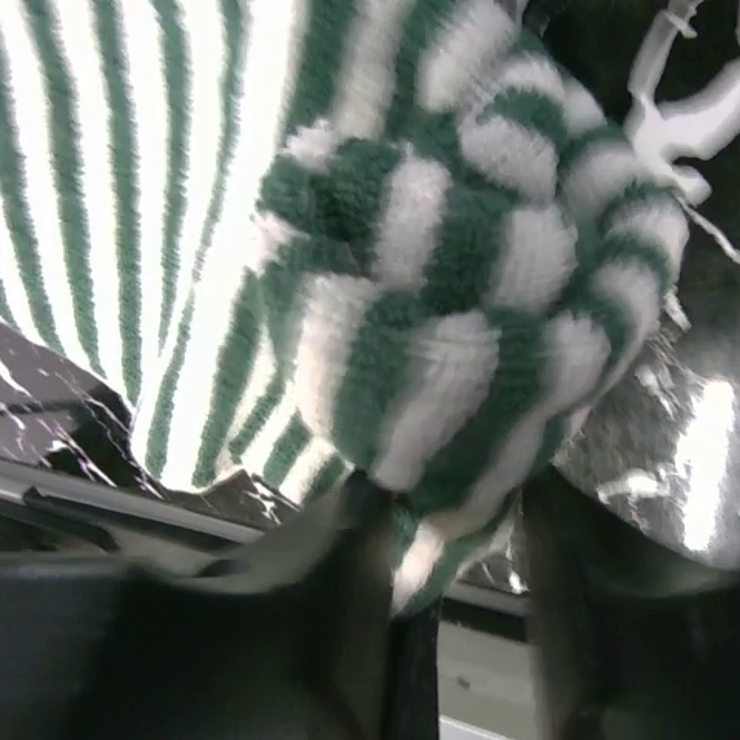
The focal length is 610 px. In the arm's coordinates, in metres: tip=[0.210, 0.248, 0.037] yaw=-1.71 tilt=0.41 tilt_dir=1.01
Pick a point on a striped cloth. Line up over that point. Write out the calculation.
Striped cloth: at (344, 235)
Going straight down, the gripper lands at: (494, 381)
Gap right in the picture ~ -0.009 m
Gap up in the picture ~ 0.067 m
Picture right, in the arm's axes = (cos(yaw), sin(yaw)) = (cos(-1.71), sin(-1.71)) = (-0.139, -0.990)
Picture up, in the arm's axes = (-sin(yaw), cos(yaw)) = (0.990, -0.139)
Move = gap right * picture right + gap up * picture up = -0.009 * (-0.139, -0.990) + 0.067 * (0.990, -0.139) = (0.068, 0.000) m
Target = tip + move = (0.210, 0.248) + (0.068, 0.000) = (0.278, 0.248) m
Length of the move = sqrt(0.068**2 + 0.000**2) = 0.068 m
Lined up before the move (within 0.02 m)? 0.068 >= 0.02, so no
